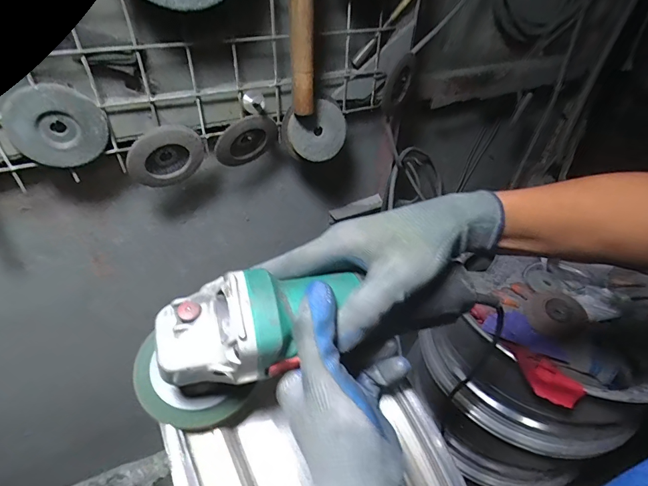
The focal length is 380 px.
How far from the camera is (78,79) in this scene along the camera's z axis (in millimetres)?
434

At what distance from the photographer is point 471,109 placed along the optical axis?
80.1cm

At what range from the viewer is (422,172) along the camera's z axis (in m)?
0.789

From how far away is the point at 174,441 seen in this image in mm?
281

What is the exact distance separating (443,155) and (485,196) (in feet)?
2.250

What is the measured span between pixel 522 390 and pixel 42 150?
0.791 meters

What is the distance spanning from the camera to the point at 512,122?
2.957ft

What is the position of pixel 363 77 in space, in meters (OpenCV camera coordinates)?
(0.060, -0.250, 0.582)

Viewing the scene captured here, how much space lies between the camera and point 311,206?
0.735m

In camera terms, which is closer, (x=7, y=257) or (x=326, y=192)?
(x=7, y=257)

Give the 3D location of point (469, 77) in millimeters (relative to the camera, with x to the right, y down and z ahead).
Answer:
(288, -325, 750)

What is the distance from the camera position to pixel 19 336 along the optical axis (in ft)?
1.994

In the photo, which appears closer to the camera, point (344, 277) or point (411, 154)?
point (344, 277)

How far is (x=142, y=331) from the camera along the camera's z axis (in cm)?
70.0

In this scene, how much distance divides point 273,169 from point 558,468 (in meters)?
0.847

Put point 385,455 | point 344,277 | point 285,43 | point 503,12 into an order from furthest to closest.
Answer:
point 503,12, point 285,43, point 344,277, point 385,455

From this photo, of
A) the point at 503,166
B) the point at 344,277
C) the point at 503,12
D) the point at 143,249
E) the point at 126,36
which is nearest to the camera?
the point at 344,277

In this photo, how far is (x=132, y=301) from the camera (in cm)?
66.7

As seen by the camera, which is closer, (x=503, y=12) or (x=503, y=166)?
(x=503, y=12)

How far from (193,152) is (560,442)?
2.671ft

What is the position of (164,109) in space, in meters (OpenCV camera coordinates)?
(-0.199, -0.166, 0.486)

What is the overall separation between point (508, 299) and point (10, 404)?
0.896 m
